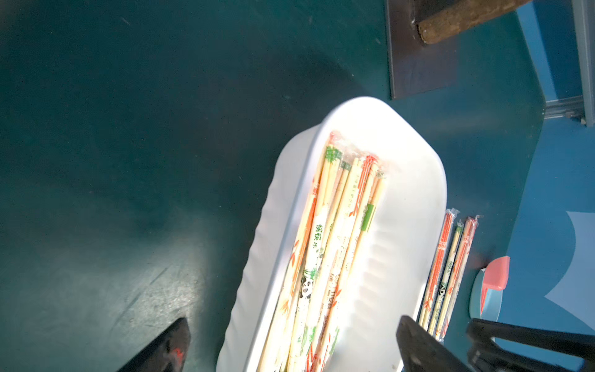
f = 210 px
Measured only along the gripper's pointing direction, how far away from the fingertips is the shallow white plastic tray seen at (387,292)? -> Something like 0.08 meters.
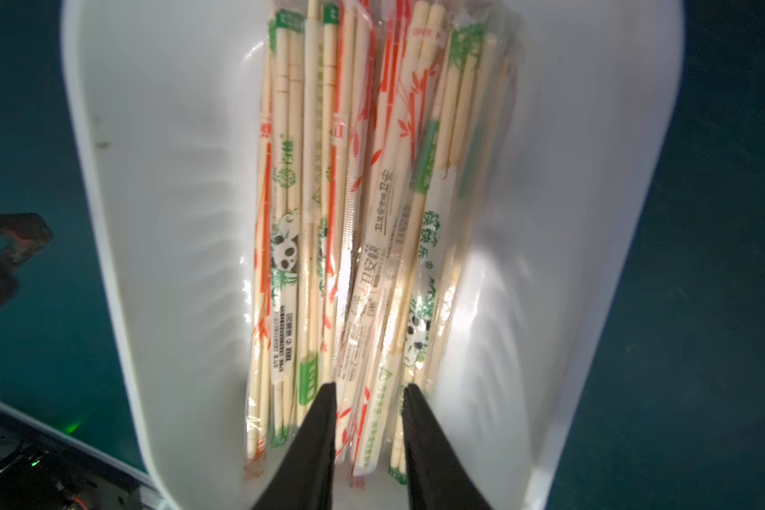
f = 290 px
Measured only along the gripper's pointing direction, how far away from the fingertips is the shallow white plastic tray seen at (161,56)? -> Something like 0.06 meters.
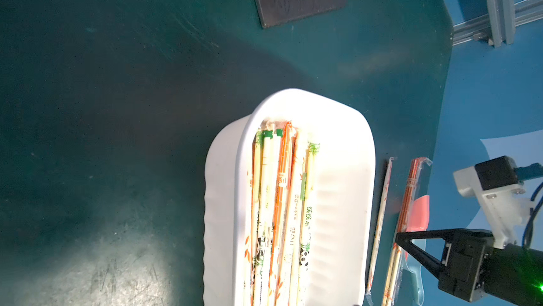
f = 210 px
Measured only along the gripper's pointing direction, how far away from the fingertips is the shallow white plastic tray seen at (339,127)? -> Something like 0.12 meters.
